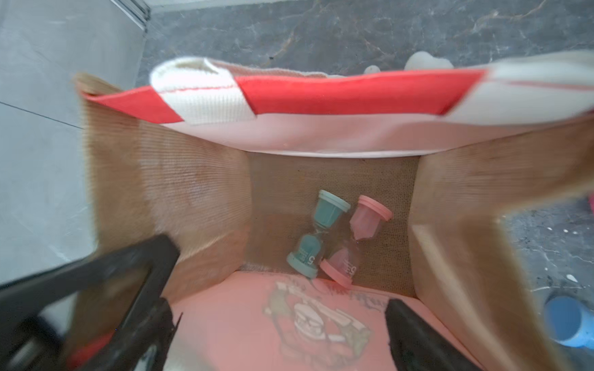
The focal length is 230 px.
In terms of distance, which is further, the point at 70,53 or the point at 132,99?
the point at 70,53

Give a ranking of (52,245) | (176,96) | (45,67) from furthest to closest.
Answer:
(52,245) > (45,67) > (176,96)

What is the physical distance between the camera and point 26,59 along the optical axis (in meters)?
0.350

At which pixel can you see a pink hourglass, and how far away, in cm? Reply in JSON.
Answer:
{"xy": [356, 239], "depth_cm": 31.1}

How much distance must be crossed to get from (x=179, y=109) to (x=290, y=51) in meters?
0.324

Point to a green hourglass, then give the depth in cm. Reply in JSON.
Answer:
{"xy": [317, 235], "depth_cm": 32.5}

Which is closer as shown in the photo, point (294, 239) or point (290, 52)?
point (294, 239)

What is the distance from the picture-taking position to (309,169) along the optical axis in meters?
0.337

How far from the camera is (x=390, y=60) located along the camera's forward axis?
0.335 metres

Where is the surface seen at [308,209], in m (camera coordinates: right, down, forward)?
(0.015, 0.032, 0.335)

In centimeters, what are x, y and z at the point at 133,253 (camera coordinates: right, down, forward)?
(-8.9, 3.4, 12.0)

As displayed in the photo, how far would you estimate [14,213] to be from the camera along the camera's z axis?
37.0 centimetres

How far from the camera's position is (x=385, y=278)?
12.03 inches

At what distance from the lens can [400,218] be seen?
305 mm

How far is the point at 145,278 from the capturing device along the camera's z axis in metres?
0.128

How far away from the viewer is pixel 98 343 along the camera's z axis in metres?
0.114

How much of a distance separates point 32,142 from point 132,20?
0.314m

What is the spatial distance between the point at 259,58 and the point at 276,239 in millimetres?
289

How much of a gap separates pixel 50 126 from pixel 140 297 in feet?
1.601
